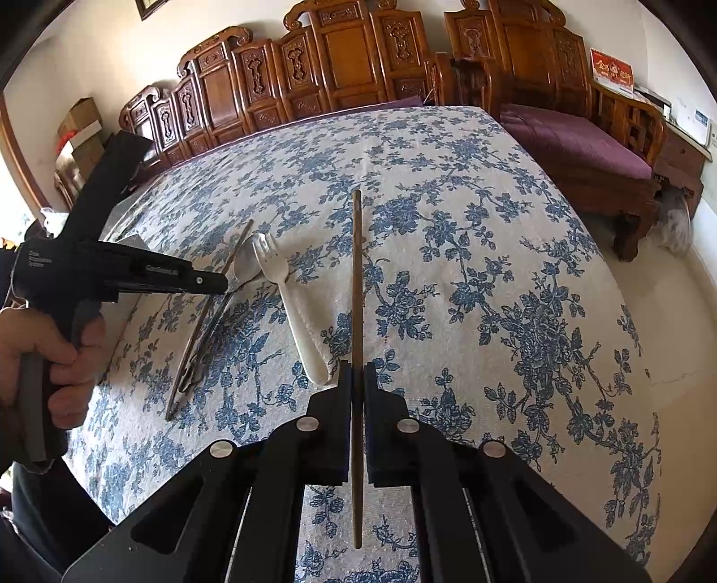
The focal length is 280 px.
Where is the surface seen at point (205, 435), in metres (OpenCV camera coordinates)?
(-0.107, 0.094, 0.158)

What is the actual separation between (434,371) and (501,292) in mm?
80

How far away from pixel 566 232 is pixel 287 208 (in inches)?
12.14

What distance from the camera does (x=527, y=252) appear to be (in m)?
0.20

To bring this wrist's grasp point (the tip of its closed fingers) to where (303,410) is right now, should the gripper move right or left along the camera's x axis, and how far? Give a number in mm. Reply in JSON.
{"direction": "left", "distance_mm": 34}

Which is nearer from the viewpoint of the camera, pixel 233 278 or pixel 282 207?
pixel 233 278

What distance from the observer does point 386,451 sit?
0.232 feet

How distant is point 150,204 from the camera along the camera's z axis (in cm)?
53.3

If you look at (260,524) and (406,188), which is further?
(406,188)

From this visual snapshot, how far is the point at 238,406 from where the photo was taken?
0.555ft

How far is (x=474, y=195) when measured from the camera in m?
0.26

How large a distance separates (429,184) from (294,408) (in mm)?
264

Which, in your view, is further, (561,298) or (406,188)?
(406,188)

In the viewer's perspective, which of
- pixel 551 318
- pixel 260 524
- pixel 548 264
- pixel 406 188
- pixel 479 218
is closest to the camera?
pixel 260 524

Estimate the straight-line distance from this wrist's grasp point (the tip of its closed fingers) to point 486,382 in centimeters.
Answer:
7.9

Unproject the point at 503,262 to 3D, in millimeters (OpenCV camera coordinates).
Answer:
(117, -32, 197)

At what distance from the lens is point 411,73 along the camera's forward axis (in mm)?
867

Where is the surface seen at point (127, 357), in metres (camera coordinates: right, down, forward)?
(-0.253, 0.060, 0.222)

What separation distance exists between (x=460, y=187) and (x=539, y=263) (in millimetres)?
132

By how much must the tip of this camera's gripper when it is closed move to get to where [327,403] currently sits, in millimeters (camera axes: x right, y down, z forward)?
(-11, -1, -38)

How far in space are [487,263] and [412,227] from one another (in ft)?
0.26

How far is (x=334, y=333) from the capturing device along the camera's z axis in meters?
0.19

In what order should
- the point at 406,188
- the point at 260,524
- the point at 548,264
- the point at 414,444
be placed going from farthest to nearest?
the point at 406,188 → the point at 548,264 → the point at 414,444 → the point at 260,524

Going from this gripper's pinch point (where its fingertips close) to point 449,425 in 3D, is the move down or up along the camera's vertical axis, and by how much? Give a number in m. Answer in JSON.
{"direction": "down", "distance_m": 0.032}

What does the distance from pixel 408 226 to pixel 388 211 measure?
32 millimetres

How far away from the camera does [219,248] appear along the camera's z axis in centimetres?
29.5

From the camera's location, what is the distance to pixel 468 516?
0.04 m
